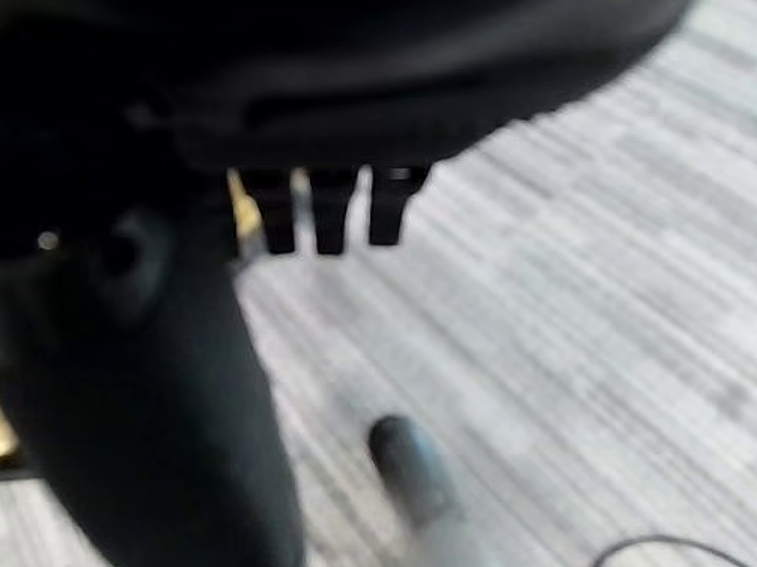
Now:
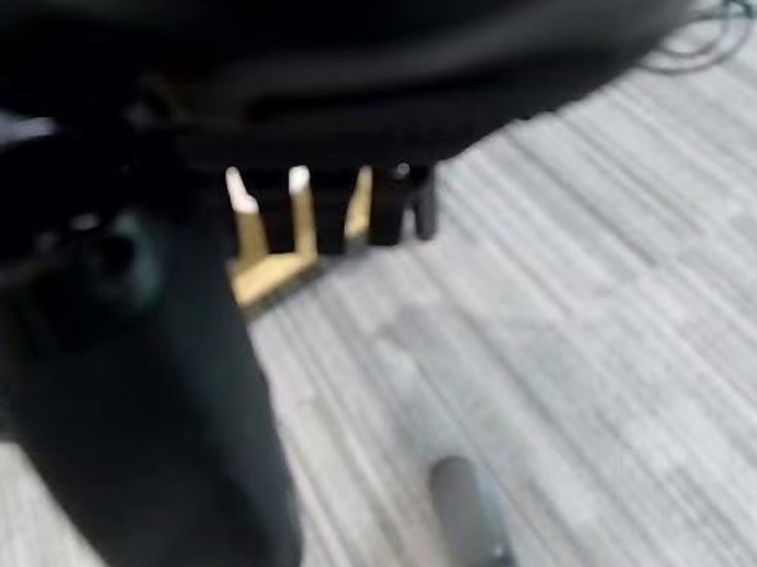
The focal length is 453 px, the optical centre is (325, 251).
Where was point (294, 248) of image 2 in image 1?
on the gripper
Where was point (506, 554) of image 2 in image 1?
[449, 501]
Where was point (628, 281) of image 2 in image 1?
[528, 217]
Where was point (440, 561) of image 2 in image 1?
[390, 519]
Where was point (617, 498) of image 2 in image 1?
[546, 424]
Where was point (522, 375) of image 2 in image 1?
[445, 325]
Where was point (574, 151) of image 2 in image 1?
hidden
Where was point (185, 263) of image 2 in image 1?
on the gripper
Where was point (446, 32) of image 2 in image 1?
on the gripper
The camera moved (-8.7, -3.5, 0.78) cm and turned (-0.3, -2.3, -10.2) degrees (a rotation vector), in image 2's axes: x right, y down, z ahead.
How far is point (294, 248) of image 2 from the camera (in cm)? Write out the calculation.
Same point in image 1: it moves with the camera, so can't triangulate
Depth by eye ≈ 13.4 cm
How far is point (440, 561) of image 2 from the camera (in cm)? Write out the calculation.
Same point in image 1: (390, 519)
Lens distortion: small
Corrected for the turn = (390, 519) rotated by (0.3, 2.3, 10.2) degrees = (360, 526)
Parallax in x = 360 - 440 = -80 px
Pixels from centre = 360 - 325 = 35 px
Depth = (focal length * move right - pixels from centre * move ahead) / parallax = (453 * (-8.7) - 35 * 0.78) / (-80) = (-3941.1 - 27.3) / (-80) = -3968.4 / (-80) = 49.6 cm
